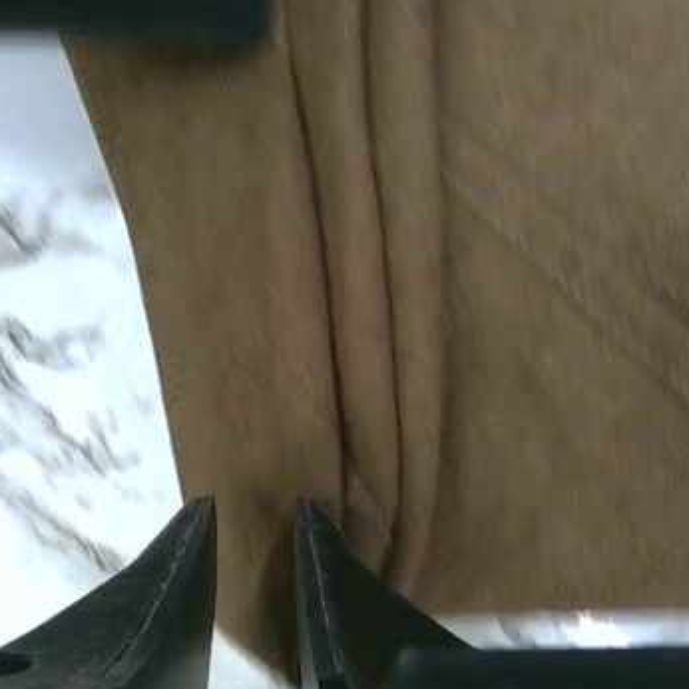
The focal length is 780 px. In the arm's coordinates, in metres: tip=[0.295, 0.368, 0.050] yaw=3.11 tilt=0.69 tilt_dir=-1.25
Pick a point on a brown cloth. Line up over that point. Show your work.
Brown cloth: pixel (530, 259)
Spot straight below the gripper: (284, 482)
Gap right in the image ≈ 0.049 m
Gap up in the image ≈ 0.047 m
Image right, in the arm's axes = (cos(yaw), sin(yaw)) = (cos(3.11), sin(3.11)) = (-1.000, 0.032)
Image up, in the arm's axes = (-sin(yaw), cos(yaw)) = (-0.032, -1.000)
Move = gap right × image right + gap up × image up = 0.049 × (-1.000, 0.032) + 0.047 × (-0.032, -1.000) = (-0.051, -0.045) m
New position = tip + move = (0.295, 0.368) + (-0.051, -0.045) = (0.244, 0.323) m
Distance to move = √((-0.051)² + (-0.045)²) = 0.068 m
Lined up to begin with (within 0.02 m)? 0.068 ≥ 0.02, so no
